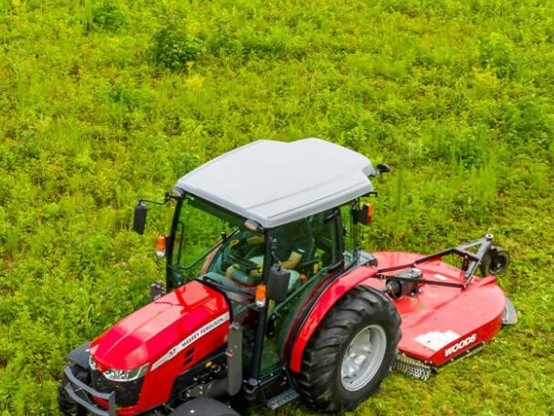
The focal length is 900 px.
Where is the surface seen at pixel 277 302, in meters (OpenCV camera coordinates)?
(0.00, 0.78, 7.38)

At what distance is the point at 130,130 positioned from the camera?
12326 mm

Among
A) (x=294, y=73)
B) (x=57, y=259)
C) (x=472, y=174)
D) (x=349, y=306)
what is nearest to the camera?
(x=349, y=306)

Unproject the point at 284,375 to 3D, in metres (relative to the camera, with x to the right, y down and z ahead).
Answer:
(0.06, 1.46, 7.84)

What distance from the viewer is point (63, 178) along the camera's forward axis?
36.7ft

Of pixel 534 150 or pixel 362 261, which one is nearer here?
pixel 362 261

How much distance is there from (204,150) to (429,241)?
10.3 ft

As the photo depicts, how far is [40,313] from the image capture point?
29.2 ft

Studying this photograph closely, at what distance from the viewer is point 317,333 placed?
7.66 meters

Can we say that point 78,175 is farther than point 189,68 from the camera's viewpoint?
No

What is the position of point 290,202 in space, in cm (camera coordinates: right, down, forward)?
(10, -4, 739)

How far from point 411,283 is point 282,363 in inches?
80.8

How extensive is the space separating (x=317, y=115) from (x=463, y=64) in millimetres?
2945

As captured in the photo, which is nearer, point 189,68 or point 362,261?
point 362,261

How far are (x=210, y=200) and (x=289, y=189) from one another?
696 mm

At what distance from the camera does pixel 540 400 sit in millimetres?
8446

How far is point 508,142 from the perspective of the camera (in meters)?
12.7

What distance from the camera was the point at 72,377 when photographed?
7.25 meters

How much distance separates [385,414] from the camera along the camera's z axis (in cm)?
818

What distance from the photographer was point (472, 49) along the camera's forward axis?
14807mm

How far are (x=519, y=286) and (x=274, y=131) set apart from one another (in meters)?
3.99

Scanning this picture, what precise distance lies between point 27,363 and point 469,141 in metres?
6.73

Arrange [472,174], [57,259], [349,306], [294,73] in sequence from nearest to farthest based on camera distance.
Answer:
[349,306], [57,259], [472,174], [294,73]
